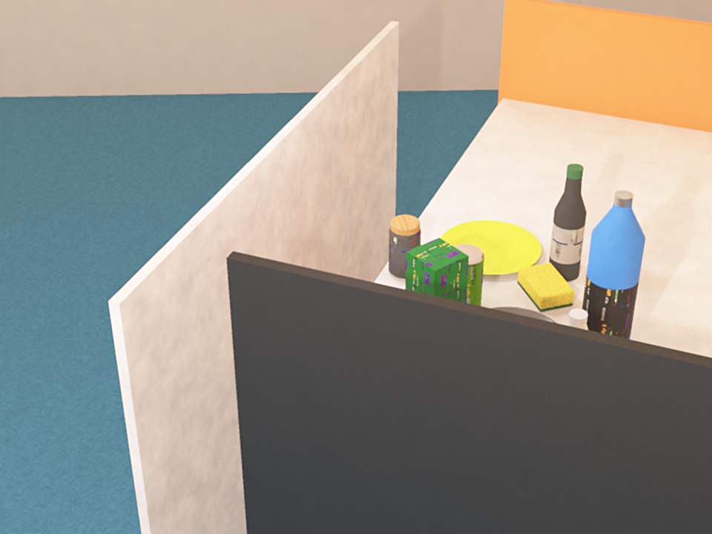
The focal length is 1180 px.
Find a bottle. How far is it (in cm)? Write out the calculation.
Location: (614, 269)
Edge pixels: (588, 258), (641, 266)
Span in pixels = √((641 − 588)² + (266 − 258)²) = 54 px
Real span ≈ 8.6 cm
Distance = focal length × real span / span in pixels = 1180 × 8.6 / 54 = 187.9 cm
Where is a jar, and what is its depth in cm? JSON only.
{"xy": [402, 242], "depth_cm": 221.8}
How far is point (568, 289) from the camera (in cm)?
217.6
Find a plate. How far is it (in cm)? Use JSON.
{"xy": [497, 244], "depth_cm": 236.3}
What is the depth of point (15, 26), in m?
4.88
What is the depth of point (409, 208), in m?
4.26
